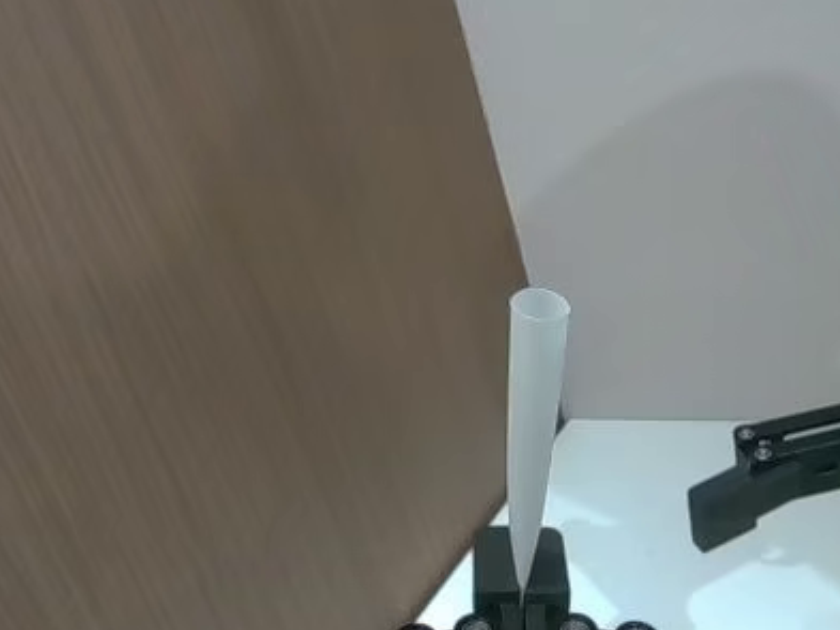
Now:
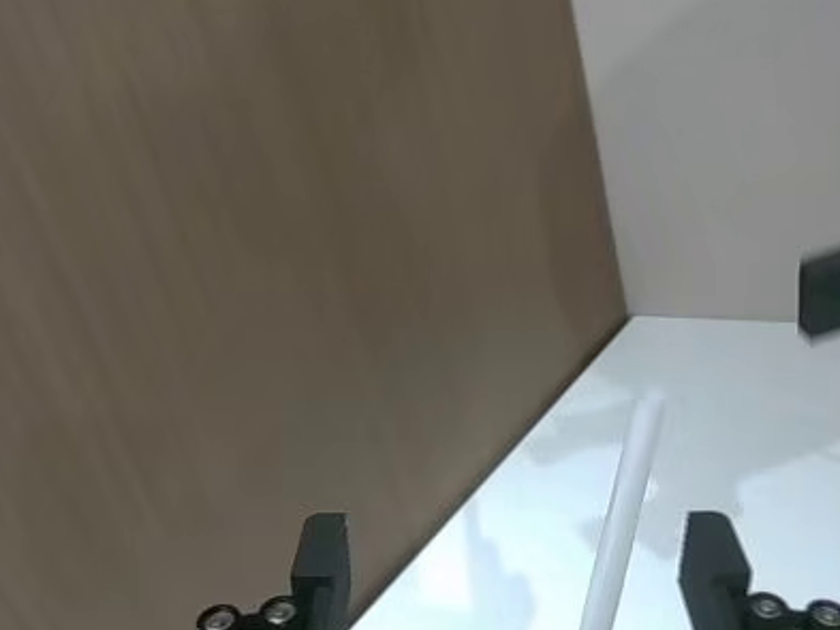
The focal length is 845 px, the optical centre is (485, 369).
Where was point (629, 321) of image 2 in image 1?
[565, 424]
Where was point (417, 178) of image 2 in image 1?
[358, 322]
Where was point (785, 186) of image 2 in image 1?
[700, 302]
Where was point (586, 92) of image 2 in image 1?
[513, 221]
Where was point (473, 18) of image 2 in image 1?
[404, 169]
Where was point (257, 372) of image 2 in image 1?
[213, 524]
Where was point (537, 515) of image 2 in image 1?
hidden
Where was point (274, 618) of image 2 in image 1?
on the gripper
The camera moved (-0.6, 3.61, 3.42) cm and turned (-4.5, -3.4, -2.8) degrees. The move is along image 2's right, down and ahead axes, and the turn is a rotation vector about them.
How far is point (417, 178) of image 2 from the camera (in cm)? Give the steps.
Same point in image 1: (358, 322)
Lens distortion: small
Without the rotation = (358, 322) rotated by (4.5, 3.4, 2.8) degrees = (412, 251)
Parallax in y = 251 − 178 = 73 px
Pixels from centre = 251 − 369 = -118 px
Depth = (focal length × move down − pixels from centre × move ahead) / parallax = (845 × 3.61 − (-118) × 3.42) / 73 = (3050.45 − (-403.56)) / 73 = 3454.01 / 73 = 47.3 cm
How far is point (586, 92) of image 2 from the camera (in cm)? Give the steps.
Same point in image 1: (513, 221)
Lens distortion: small
Without the rotation = (513, 221) rotated by (4.5, 3.4, 2.8) degrees = (573, 154)
Parallax in y = 154 − 92 = 62 px
Pixels from centre = 154 − 369 = -215 px
Depth = (focal length × move down − pixels from centre × move ahead) / parallax = (845 × 3.61 − (-215) × 3.42) / 62 = (3050.45 − (-735.3)) / 62 = 3785.75 / 62 = 61.1 cm
